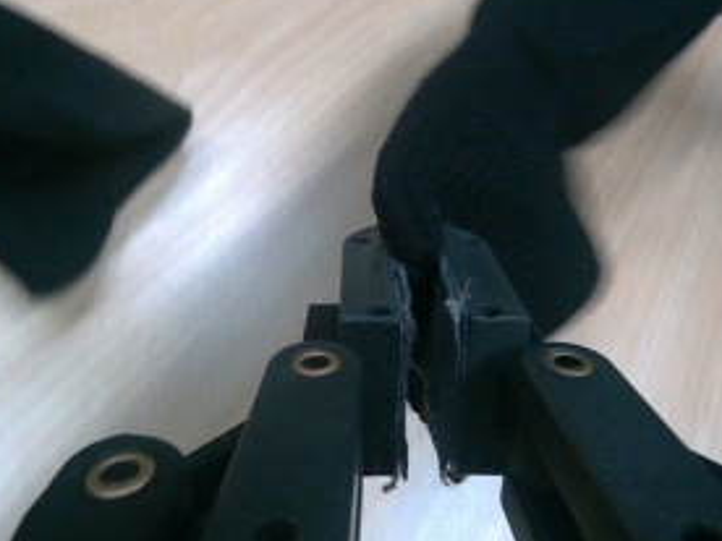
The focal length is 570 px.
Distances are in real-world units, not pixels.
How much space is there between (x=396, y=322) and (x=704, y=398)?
0.617ft

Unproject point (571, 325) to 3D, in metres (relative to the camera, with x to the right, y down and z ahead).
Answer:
(0.079, 0.021, 0.214)

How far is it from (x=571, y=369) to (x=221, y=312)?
0.127 meters

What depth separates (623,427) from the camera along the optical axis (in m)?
0.062

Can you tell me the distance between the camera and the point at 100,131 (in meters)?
0.165

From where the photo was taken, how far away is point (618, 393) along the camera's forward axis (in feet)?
0.222

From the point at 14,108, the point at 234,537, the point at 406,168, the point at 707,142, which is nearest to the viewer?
the point at 234,537

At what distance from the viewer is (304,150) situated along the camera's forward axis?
22.3 centimetres

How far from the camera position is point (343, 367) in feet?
0.235

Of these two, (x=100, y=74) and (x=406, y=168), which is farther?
(x=100, y=74)

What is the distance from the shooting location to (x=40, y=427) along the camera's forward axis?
0.147 metres

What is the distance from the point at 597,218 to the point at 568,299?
13.0 centimetres

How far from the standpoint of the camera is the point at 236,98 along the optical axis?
22.6 cm

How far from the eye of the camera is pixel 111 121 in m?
0.169

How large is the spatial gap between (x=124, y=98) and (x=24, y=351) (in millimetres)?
83

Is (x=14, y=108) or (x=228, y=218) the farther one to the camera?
(x=228, y=218)

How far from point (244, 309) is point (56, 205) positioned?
0.064 metres

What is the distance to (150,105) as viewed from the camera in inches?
7.21

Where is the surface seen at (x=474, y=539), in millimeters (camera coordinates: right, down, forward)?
(32, 77, 164)

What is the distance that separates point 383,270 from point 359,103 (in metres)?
0.170

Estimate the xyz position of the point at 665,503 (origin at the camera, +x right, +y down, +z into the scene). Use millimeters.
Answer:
(28, 21, 52)

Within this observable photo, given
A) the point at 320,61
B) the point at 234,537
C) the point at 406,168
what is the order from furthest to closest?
the point at 320,61 → the point at 406,168 → the point at 234,537

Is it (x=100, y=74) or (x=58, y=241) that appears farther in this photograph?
(x=100, y=74)
